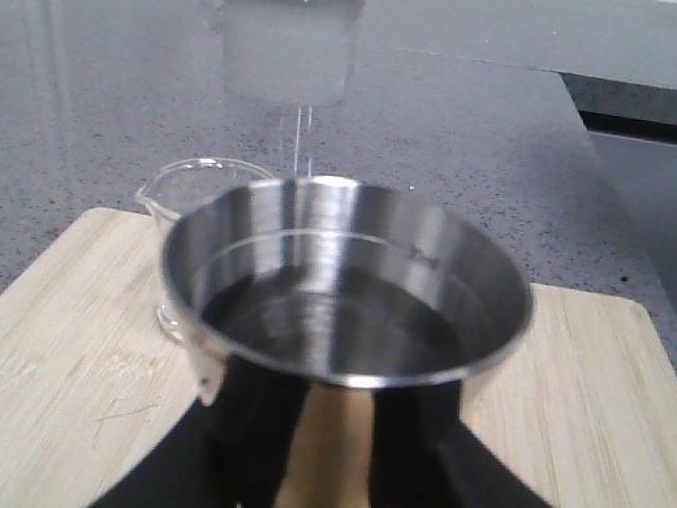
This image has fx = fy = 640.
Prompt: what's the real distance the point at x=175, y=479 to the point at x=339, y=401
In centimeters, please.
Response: 2.4 cm.

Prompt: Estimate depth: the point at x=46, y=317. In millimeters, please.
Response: 257 mm.

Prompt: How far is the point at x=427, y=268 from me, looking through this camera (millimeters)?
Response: 103 mm.

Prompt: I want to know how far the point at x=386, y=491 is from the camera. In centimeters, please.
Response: 9.1 cm.

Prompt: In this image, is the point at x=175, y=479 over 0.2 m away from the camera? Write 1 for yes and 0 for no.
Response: 0

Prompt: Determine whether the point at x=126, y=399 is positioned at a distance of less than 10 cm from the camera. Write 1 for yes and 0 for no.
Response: 0

